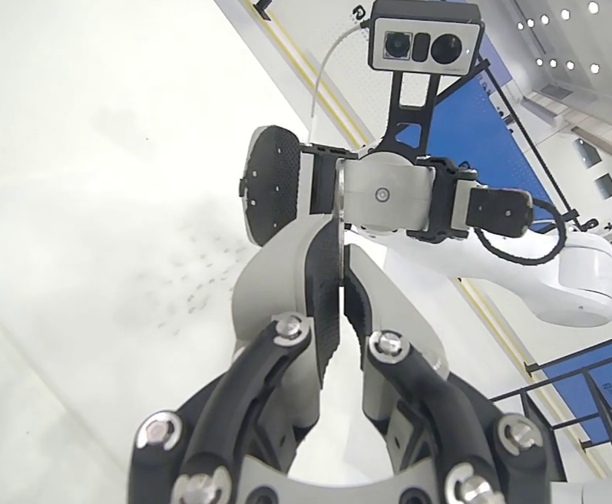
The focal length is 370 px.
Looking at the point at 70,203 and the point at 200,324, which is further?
the point at 200,324

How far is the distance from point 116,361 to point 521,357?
4.851 m

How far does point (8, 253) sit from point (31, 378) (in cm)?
7.7

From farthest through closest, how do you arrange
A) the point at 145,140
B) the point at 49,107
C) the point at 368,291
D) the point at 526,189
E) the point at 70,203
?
the point at 526,189, the point at 145,140, the point at 49,107, the point at 70,203, the point at 368,291

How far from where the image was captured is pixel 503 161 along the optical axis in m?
3.055

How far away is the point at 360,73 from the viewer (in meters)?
3.104

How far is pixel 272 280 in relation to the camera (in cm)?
10.3

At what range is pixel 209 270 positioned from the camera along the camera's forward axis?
0.346 metres

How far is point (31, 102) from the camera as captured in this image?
0.945ft

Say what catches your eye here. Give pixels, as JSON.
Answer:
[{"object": "thin metal blade", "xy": [342, 222]}]

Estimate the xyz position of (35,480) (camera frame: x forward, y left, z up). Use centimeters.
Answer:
(19.1, 13.9, -11.7)

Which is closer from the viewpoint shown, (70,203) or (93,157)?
(70,203)

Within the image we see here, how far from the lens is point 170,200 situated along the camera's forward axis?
35.1cm

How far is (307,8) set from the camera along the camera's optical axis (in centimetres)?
295.2

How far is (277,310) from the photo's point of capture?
0.101 m

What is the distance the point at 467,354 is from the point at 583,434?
2.910 m

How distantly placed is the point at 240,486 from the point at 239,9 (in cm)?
334.7

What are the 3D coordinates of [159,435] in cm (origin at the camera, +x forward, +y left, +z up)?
(7.5, 2.9, -3.7)
